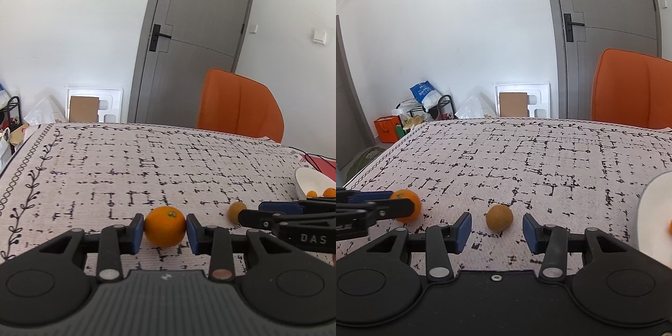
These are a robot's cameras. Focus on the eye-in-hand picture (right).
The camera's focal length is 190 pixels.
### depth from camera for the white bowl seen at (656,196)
15.2 cm

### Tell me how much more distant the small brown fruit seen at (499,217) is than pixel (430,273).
12.7 cm

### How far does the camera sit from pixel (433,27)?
135.7 cm

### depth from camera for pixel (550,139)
31.4 cm

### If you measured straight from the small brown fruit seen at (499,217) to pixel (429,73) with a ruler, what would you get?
194.7 cm

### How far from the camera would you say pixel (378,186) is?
27.4 cm

